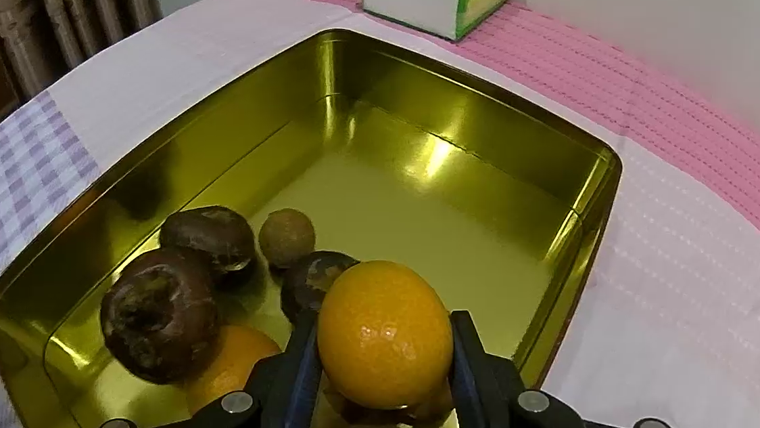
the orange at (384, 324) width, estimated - 1.3 inches.
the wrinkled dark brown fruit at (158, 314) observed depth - 4.2 inches.
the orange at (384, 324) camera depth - 3.8 inches.
